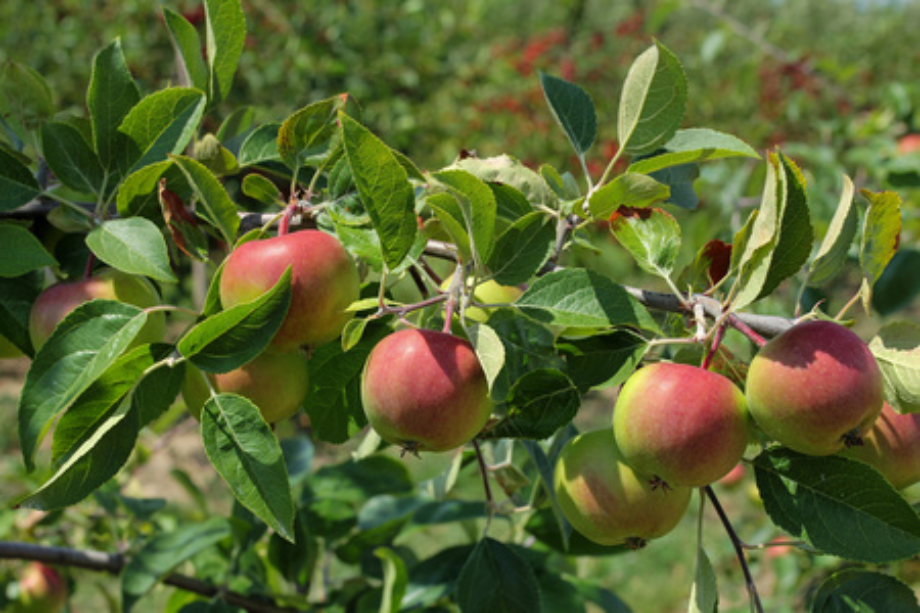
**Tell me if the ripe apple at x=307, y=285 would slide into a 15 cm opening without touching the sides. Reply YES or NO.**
YES.

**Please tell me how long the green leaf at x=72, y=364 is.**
8.2 cm.

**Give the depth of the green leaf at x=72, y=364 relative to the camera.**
62.0 cm.

